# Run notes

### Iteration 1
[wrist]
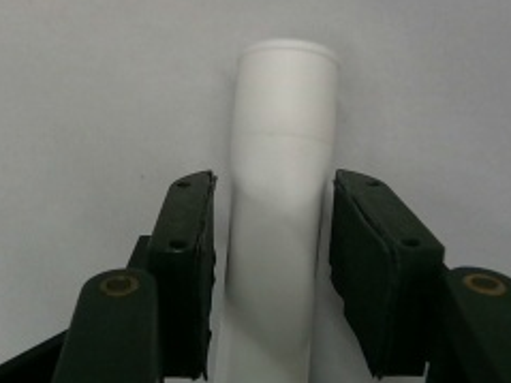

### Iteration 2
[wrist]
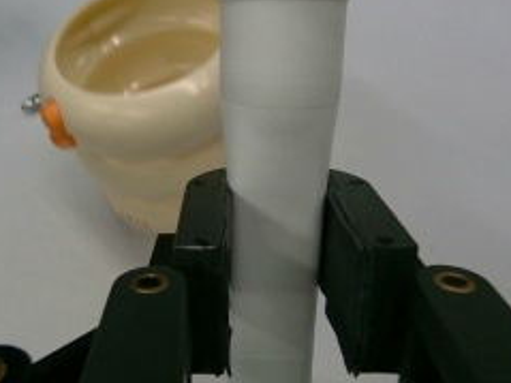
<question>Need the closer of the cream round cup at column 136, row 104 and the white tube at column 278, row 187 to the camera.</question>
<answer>The white tube.</answer>
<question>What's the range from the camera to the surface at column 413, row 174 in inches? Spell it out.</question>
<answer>Ten inches.</answer>
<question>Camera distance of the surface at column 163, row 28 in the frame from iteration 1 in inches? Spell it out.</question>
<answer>Five inches.</answer>
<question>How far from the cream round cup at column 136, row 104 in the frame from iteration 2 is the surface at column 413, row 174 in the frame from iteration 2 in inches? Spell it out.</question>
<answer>Six inches.</answer>
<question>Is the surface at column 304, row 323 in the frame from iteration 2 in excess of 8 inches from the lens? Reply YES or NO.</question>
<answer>NO.</answer>
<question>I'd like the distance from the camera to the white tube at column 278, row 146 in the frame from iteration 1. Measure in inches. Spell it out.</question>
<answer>Three inches.</answer>
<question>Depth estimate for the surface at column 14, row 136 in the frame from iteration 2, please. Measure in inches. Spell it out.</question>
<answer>Twelve inches.</answer>
